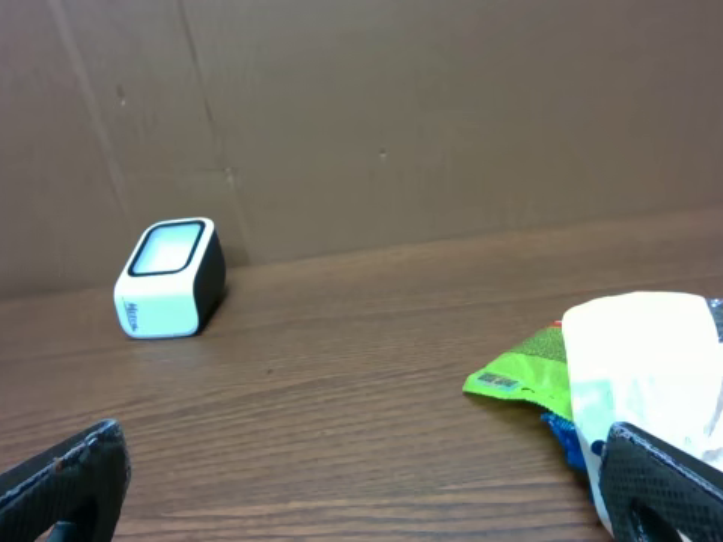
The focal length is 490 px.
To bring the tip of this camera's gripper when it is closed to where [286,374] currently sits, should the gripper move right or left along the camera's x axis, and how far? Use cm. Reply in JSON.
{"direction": "left", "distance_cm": 6.4}

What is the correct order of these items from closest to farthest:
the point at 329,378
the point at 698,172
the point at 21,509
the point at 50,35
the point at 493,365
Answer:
the point at 21,509, the point at 493,365, the point at 329,378, the point at 50,35, the point at 698,172

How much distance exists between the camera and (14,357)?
52.4 centimetres

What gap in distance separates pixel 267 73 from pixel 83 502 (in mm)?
542

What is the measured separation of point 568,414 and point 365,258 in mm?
366

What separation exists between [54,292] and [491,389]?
2.026ft

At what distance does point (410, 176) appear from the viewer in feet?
1.960

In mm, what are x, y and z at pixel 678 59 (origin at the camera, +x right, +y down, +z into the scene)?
(348, -232, 529)

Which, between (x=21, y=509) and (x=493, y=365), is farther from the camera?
(x=493, y=365)

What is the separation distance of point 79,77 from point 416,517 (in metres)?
0.584

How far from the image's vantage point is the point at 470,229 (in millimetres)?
624

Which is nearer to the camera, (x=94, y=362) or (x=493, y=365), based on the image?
(x=493, y=365)

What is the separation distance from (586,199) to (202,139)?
0.476 m

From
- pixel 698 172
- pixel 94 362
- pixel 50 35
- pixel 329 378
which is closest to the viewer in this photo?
pixel 329 378

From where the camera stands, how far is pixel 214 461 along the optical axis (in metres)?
0.346

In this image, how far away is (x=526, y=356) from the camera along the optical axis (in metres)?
0.354

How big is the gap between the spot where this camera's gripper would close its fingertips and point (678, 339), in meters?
0.214

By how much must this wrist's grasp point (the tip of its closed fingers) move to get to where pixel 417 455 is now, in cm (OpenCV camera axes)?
(3.8, 8.8, 22.8)

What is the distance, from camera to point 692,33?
0.518m

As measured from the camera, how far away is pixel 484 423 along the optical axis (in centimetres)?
33.9

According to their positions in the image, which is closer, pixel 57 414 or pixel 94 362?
pixel 57 414

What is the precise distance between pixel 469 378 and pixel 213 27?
45.7 centimetres

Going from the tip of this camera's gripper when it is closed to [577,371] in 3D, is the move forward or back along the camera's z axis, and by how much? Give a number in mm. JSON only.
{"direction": "forward", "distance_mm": 163}

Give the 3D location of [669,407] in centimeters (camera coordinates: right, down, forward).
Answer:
(14.5, 6.4, 22.8)

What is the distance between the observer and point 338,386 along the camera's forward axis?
0.401m

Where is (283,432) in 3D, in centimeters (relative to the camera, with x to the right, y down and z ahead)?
(-5.7, 12.0, 36.1)

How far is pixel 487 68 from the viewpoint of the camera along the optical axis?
1.772 ft
